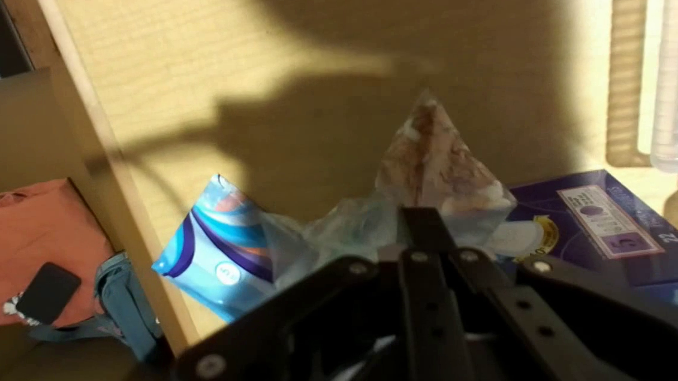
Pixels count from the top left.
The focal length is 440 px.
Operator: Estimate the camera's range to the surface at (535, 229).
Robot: ~10.0in
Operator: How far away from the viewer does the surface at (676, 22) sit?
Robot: ~8.9in
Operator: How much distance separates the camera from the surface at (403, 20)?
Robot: ~11.4in
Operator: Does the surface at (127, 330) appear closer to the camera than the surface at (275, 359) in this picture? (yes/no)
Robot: No
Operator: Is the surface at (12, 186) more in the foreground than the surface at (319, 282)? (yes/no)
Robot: No
